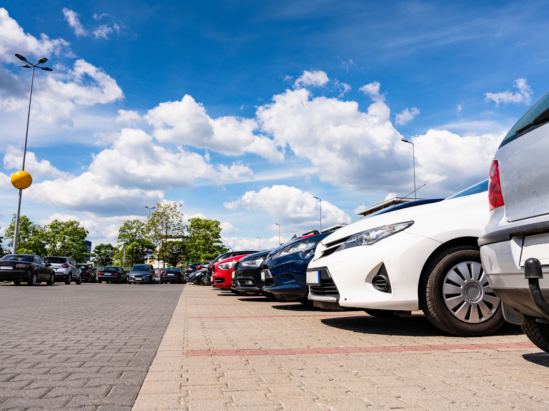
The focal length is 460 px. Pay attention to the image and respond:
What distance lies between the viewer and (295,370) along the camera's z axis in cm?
356

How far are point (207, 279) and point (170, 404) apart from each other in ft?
70.1

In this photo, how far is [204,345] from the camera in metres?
4.79

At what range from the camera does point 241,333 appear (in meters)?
5.64

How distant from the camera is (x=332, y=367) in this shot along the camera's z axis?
363cm

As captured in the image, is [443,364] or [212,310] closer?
[443,364]

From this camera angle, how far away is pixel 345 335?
5385 mm

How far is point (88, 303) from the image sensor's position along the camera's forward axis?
10.7 metres

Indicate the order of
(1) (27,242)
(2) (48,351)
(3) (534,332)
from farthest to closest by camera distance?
1. (1) (27,242)
2. (2) (48,351)
3. (3) (534,332)

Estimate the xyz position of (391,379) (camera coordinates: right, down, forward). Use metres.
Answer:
(0.82, 1.22, 3.23)

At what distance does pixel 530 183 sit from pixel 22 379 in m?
3.58

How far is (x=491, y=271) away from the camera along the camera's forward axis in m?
2.99

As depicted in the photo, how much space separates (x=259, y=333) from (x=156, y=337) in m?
1.22

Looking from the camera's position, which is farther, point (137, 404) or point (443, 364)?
point (443, 364)

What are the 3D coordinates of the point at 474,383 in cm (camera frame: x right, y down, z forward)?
(134, 120, 309)

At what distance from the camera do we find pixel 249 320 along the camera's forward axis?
713 cm

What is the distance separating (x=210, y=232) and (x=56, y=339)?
62.6 metres

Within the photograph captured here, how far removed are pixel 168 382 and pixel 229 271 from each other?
39.0 feet

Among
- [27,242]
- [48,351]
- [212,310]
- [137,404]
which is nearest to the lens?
[137,404]

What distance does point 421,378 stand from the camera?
3.24 meters

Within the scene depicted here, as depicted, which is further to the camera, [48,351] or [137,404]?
[48,351]

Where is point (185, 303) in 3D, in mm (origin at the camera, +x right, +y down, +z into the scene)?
(-2175, 2410, 11312)

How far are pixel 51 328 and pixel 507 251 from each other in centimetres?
552
